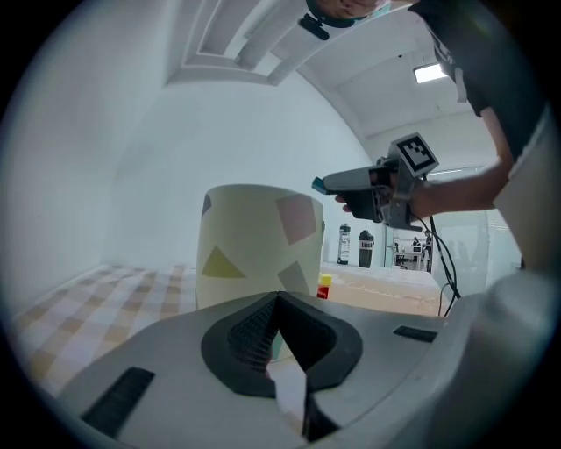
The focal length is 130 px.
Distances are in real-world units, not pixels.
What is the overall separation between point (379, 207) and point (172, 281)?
0.478m

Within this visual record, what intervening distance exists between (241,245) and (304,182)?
706 millimetres

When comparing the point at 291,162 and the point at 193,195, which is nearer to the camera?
the point at 193,195

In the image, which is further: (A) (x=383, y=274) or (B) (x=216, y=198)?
(A) (x=383, y=274)

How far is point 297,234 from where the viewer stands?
0.127 m

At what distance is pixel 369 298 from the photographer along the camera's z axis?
10.90 inches

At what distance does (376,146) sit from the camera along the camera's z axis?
2308 millimetres

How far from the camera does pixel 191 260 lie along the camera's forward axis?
378mm

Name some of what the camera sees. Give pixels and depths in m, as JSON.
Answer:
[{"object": "container", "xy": [259, 245], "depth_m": 0.114}]

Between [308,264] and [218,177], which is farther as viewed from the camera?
[218,177]

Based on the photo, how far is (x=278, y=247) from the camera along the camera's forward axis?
118 millimetres

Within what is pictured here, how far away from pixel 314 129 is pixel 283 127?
349mm

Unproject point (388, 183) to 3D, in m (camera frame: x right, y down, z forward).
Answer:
(0.165, -0.062, 0.166)

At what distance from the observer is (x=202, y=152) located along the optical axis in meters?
0.405

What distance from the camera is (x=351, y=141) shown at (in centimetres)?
140.7

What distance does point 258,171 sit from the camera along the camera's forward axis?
55.3 cm

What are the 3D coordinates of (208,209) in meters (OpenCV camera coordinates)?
(-0.079, -0.016, 0.130)

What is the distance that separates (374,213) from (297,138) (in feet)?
2.396
